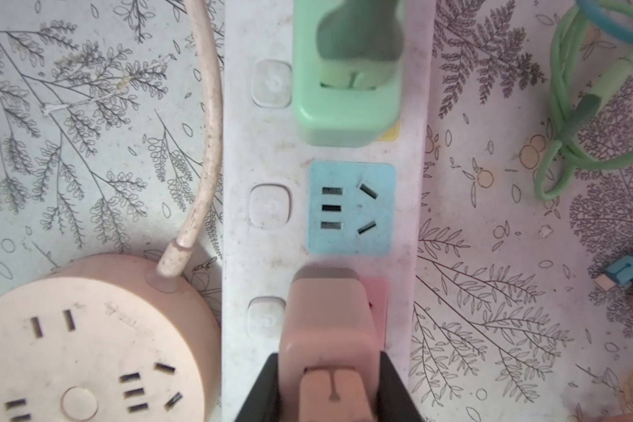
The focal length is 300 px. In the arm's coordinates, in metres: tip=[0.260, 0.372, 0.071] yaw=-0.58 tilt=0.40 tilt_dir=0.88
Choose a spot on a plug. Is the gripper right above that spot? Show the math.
Plug: pixel (327, 325)
Spot straight below the gripper: (319, 298)
Offset right in the image ≈ 0.000 m
Offset up in the image ≈ 0.022 m (as if seen from straight overhead; perspective puts the point's pixel below the landing spot)
Image right, in the arm's axes = (cos(yaw), sin(yaw)) = (cos(-0.58), sin(-0.58)) = (0.836, -0.548)
Image up, in the arm's axes = (-sin(yaw), cos(yaw)) = (0.548, 0.836)
Move = offset right · image right + offset up · image up = 0.000 · (0.836, -0.548) + 0.022 · (0.548, 0.836) = (0.012, 0.018) m
Target = tip + move = (0.260, 0.372) + (0.012, 0.018) = (0.272, 0.390) m
Length of the move = √(0.012² + 0.018²) = 0.022 m
Lined up (within 0.02 m)? 0.022 ≥ 0.02, so no
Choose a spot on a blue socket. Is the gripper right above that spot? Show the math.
Blue socket: pixel (352, 209)
Spot straight below the gripper: (319, 298)
Offset right in the image ≈ 0.012 m
Offset up in the image ≈ 0.045 m
Image right, in the arm's axes = (cos(yaw), sin(yaw)) = (cos(-0.58), sin(-0.58)) = (0.836, -0.548)
Image up, in the arm's axes = (-sin(yaw), cos(yaw)) = (0.548, 0.836)
Move = offset right · image right + offset up · image up = 0.012 · (0.836, -0.548) + 0.045 · (0.548, 0.836) = (0.035, 0.031) m
Target = tip + move = (0.260, 0.372) + (0.035, 0.031) = (0.295, 0.403) m
Length of the move = √(0.035² + 0.031²) = 0.047 m
Lined up (within 0.02 m)? 0.047 ≥ 0.02, so no
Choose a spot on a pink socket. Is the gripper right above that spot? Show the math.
Pink socket: pixel (377, 294)
Spot straight below the gripper: (319, 298)
Offset right in the image ≈ 0.023 m
Offset up in the image ≈ 0.013 m
Image right, in the arm's axes = (cos(yaw), sin(yaw)) = (cos(-0.58), sin(-0.58)) = (0.836, -0.548)
Image up, in the arm's axes = (-sin(yaw), cos(yaw)) = (0.548, 0.836)
Move = offset right · image right + offset up · image up = 0.023 · (0.836, -0.548) + 0.013 · (0.548, 0.836) = (0.026, -0.002) m
Target = tip + move = (0.260, 0.372) + (0.026, -0.002) = (0.286, 0.370) m
Length of the move = √(0.026² + (-0.002)²) = 0.026 m
Lined up (within 0.02 m)? 0.026 ≥ 0.02, so no
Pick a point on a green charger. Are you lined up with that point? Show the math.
Green charger: pixel (346, 90)
Spot straight below the gripper: (319, 298)
Offset right in the image ≈ 0.003 m
Offset up in the image ≈ 0.075 m
Image right, in the arm's axes = (cos(yaw), sin(yaw)) = (cos(-0.58), sin(-0.58)) = (0.836, -0.548)
Image up, in the arm's axes = (-sin(yaw), cos(yaw)) = (0.548, 0.836)
Move = offset right · image right + offset up · image up = 0.003 · (0.836, -0.548) + 0.075 · (0.548, 0.836) = (0.044, 0.061) m
Target = tip + move = (0.260, 0.372) + (0.044, 0.061) = (0.304, 0.433) m
Length of the move = √(0.044² + 0.061²) = 0.075 m
Lined up (within 0.02 m)? 0.075 ≥ 0.02, so no
